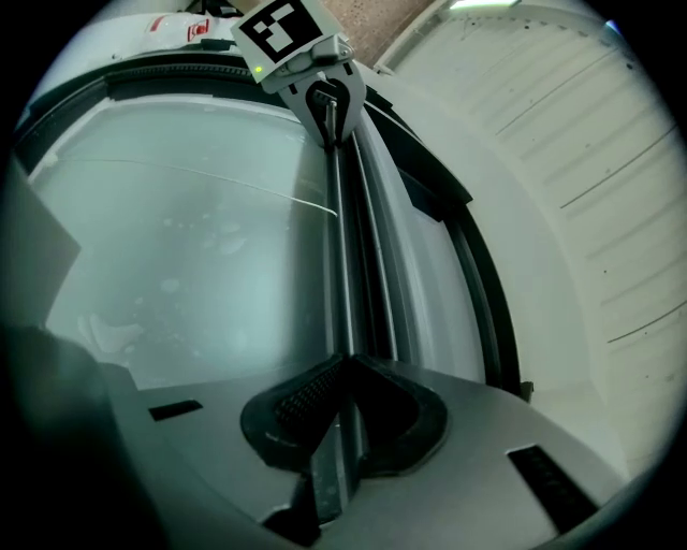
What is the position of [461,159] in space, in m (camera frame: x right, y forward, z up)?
(0.670, 0.717, 0.681)

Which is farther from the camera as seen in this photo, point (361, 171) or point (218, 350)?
point (361, 171)

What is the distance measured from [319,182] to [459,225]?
2.429 ft

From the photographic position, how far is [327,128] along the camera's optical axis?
6.97 inches

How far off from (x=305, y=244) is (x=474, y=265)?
28.89 inches

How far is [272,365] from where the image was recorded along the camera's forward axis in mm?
136

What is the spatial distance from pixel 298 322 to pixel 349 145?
0.226m

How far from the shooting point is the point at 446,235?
679 mm

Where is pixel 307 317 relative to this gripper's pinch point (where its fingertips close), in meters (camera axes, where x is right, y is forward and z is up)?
(-0.036, 0.065, 0.007)

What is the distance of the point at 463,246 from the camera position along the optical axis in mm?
655

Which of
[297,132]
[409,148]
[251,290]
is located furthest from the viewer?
[409,148]

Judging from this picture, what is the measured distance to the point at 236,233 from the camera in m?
0.162

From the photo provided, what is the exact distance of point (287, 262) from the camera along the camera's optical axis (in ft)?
0.601

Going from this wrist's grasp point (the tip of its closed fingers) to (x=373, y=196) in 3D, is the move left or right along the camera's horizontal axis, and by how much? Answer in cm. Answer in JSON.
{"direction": "right", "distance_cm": 3.2}

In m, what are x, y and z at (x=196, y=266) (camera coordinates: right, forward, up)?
(-0.150, 0.128, 0.008)

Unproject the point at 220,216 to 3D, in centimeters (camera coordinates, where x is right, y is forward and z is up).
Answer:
(-14.9, 15.7, 6.9)

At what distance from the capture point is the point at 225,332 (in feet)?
0.410

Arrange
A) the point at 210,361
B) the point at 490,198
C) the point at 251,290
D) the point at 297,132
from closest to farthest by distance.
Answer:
the point at 210,361, the point at 251,290, the point at 297,132, the point at 490,198

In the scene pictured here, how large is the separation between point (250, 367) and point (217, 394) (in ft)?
0.146

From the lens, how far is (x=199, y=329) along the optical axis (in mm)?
113

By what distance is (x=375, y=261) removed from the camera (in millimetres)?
131

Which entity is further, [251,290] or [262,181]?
[262,181]

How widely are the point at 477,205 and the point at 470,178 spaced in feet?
0.571

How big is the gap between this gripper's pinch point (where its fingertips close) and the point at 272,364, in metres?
0.078

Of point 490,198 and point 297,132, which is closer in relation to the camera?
point 297,132

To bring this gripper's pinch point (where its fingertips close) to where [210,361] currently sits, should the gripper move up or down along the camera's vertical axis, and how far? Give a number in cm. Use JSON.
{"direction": "down", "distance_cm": 2.3}

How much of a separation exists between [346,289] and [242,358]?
11.5 cm
